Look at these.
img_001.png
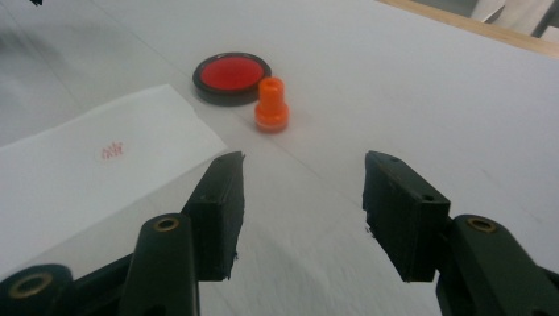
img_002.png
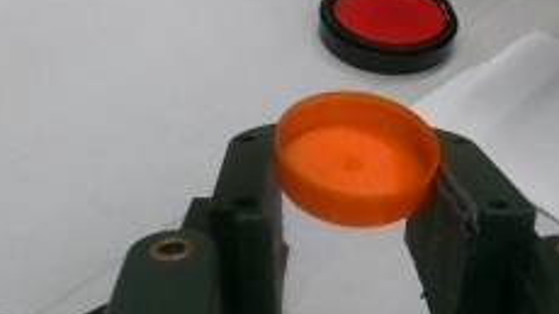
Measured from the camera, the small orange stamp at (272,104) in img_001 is 20.4 centimetres away.
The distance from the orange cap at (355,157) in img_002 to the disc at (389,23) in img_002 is 17.3 centimetres.
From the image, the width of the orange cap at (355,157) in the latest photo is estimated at 3.2 centimetres.
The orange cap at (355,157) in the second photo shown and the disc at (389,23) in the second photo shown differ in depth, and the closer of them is the orange cap.
